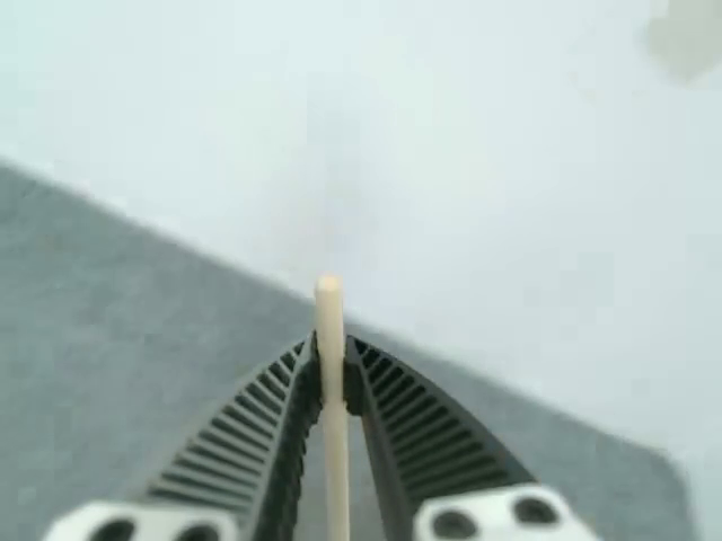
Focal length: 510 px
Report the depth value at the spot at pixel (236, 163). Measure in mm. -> 421
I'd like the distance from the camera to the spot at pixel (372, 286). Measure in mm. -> 512
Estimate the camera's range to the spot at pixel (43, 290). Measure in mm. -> 379
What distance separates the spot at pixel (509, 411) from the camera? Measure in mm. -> 600
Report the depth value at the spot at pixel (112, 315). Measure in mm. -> 398
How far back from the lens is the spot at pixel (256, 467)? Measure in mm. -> 86
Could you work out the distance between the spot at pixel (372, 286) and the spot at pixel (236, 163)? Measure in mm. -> 180
